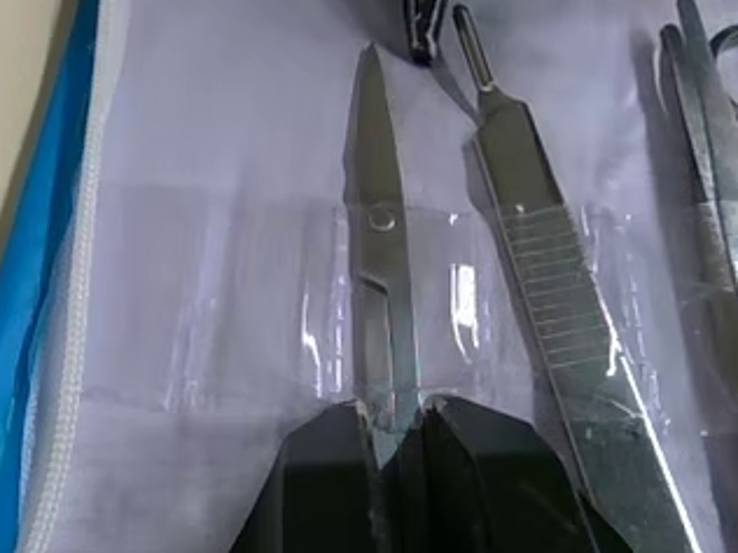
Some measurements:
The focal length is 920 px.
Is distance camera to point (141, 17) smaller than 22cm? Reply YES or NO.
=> YES
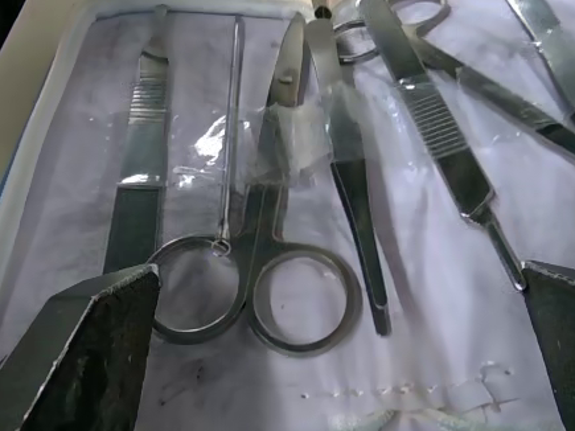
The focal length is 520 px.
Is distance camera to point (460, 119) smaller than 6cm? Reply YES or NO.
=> NO
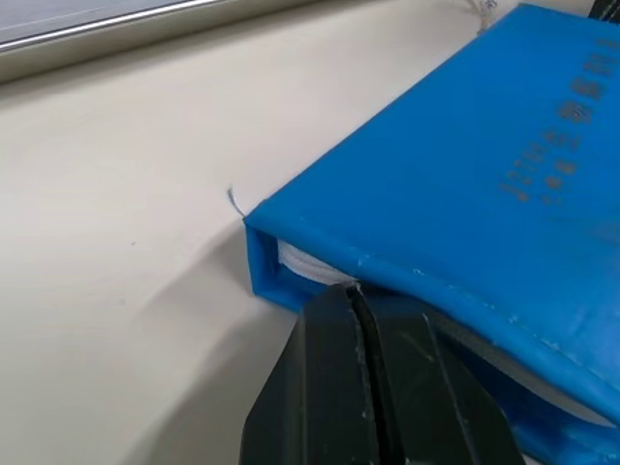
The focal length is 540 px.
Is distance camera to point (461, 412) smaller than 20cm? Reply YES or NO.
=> YES
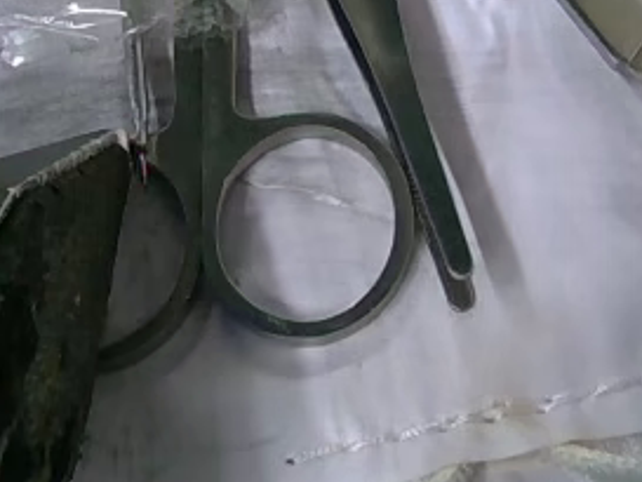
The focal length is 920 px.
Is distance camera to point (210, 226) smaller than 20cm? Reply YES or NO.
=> YES
